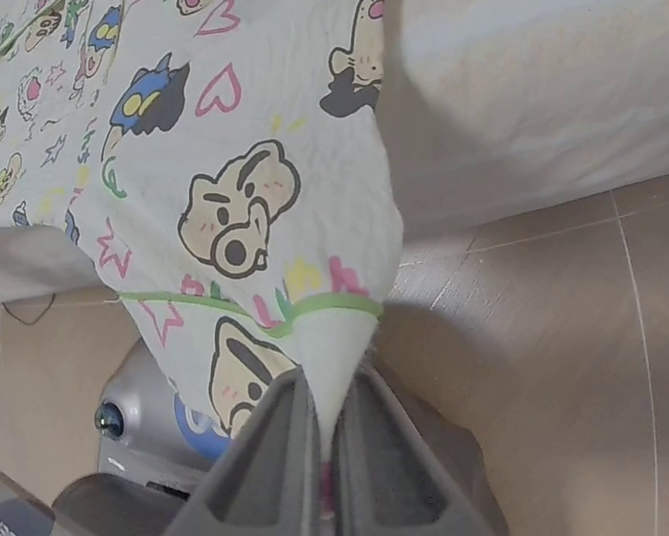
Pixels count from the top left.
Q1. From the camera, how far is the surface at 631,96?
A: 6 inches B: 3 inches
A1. A

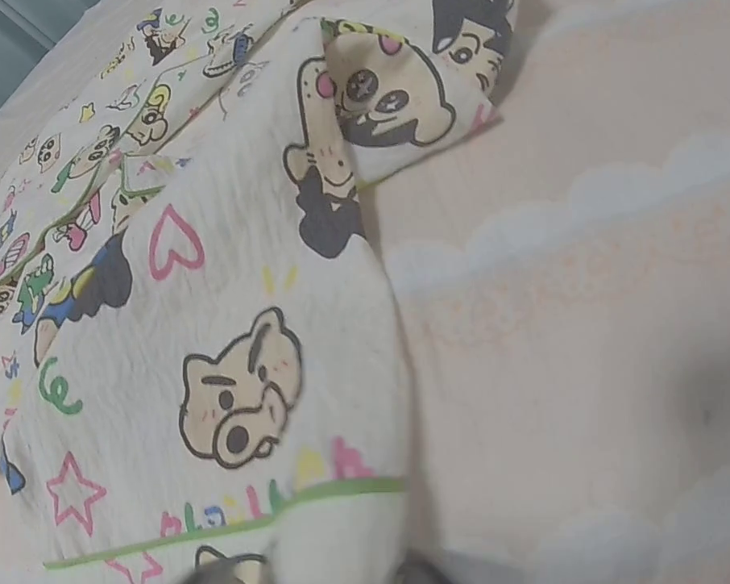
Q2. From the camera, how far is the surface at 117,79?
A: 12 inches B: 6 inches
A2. A

